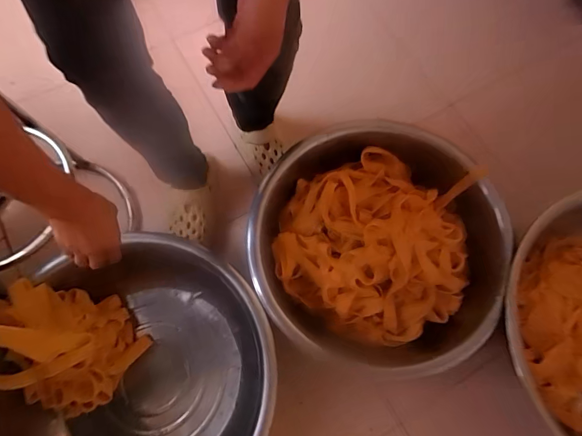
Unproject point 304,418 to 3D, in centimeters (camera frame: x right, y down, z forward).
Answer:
(3.0, 42.9, 82.5)

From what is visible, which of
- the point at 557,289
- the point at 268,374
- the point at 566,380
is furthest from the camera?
the point at 557,289

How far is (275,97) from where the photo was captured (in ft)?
2.745

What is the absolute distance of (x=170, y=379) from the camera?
0.846 meters

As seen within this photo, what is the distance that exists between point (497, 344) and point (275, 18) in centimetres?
70.4

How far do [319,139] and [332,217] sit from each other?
177 mm

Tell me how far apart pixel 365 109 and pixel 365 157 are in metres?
0.593

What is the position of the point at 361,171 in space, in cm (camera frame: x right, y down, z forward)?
(16.4, -10.7, 87.8)

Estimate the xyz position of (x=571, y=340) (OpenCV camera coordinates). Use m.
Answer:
(0.619, 0.270, 0.821)

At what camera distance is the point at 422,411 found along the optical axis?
80.8 cm

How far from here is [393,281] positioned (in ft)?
2.578

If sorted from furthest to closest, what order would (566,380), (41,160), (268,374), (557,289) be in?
(557,289), (566,380), (268,374), (41,160)

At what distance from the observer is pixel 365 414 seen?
0.819 metres

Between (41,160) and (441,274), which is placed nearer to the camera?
(41,160)

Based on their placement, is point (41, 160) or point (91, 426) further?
point (91, 426)

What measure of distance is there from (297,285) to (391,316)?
0.209 metres

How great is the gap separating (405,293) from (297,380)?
0.988 feet

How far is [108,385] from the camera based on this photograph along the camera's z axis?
800 mm

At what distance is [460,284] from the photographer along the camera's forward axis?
81.1 cm

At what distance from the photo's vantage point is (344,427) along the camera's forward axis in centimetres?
82.0

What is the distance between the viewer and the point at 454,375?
0.787m

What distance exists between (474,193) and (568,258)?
1.051 feet

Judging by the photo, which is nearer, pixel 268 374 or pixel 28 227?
pixel 268 374
